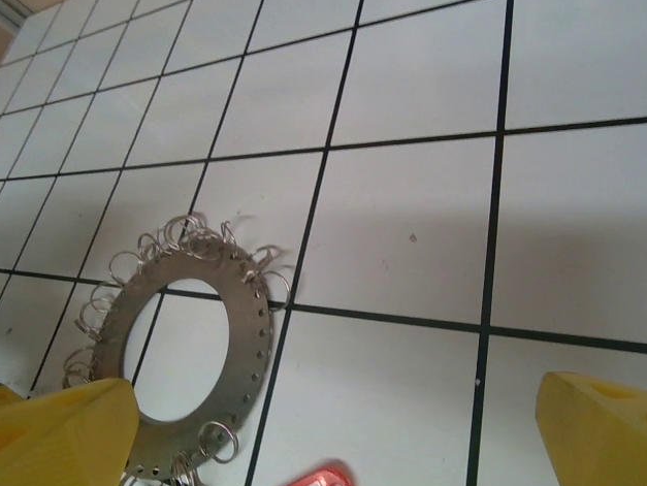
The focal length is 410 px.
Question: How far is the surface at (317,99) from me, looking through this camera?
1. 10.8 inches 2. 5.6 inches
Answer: 1

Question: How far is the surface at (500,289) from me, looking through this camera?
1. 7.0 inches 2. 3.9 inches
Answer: 1

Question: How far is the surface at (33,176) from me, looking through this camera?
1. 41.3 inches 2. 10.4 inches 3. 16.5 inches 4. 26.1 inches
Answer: 3

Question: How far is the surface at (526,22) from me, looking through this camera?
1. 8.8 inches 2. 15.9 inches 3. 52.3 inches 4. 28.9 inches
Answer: 1

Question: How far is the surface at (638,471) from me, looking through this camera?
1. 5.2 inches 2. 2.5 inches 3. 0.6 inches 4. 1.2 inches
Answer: 2

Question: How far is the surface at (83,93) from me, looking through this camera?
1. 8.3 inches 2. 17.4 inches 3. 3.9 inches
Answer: 2

